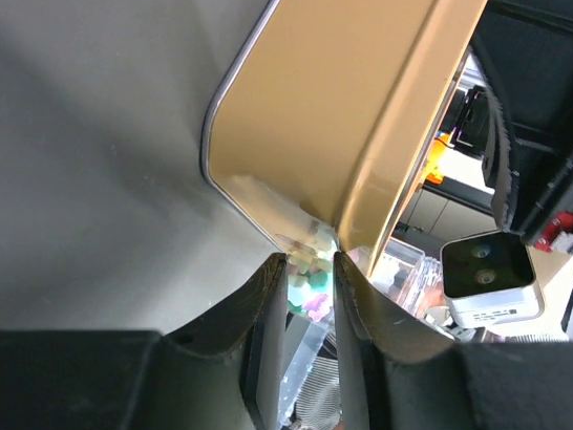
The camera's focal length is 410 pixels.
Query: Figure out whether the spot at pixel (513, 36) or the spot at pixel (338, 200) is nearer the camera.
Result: the spot at pixel (338, 200)
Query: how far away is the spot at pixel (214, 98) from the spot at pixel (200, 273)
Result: 2.8 inches
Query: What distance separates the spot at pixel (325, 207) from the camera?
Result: 4.5 inches
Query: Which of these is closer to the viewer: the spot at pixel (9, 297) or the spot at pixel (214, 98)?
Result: the spot at pixel (9, 297)
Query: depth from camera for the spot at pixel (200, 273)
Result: 6.3 inches
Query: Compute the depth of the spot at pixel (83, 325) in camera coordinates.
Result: 4.1 inches
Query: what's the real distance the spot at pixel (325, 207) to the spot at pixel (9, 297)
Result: 2.9 inches
